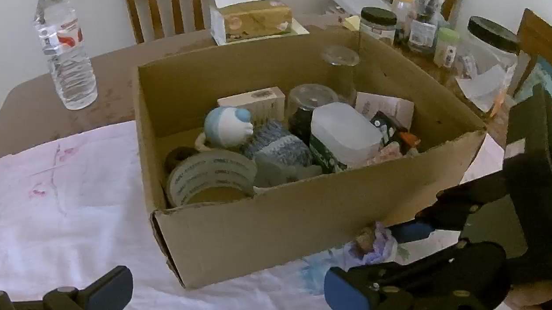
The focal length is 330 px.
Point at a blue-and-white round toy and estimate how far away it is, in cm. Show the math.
Position in the image: (228, 126)
Edges: (204, 127), (253, 127)
Span in pixels = 253 - 204 = 49 px
Actual span ~ 5.0 cm
Distance = focal length * actual span / span in pixels = 330 * 5.0 / 49 = 33.7 cm
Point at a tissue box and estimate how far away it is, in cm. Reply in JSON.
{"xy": [248, 19], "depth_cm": 51.6}
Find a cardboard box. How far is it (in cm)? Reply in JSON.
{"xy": [209, 243], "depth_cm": 21.7}
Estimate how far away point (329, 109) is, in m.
0.281
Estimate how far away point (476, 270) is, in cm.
13.8
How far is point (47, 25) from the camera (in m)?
0.371
